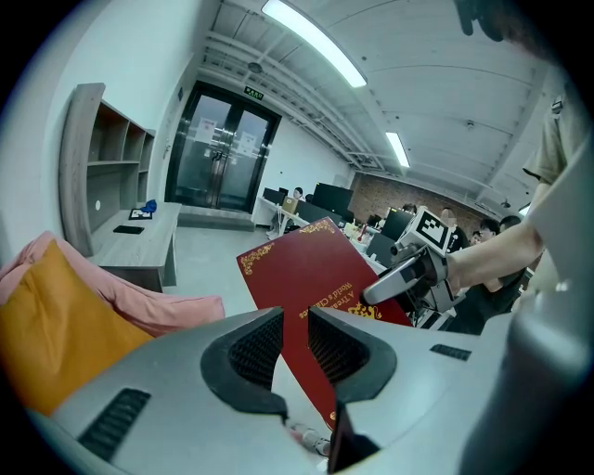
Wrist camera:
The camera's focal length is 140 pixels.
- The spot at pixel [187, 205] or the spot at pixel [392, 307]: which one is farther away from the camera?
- the spot at pixel [187, 205]
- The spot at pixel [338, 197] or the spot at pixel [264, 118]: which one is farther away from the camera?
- the spot at pixel [264, 118]
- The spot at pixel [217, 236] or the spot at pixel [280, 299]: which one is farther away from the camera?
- the spot at pixel [217, 236]
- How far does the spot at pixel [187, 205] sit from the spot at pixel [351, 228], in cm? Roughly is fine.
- about 298cm
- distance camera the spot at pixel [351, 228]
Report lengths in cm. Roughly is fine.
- about 158cm
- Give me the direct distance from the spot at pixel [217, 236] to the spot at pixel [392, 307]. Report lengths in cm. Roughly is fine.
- about 265cm
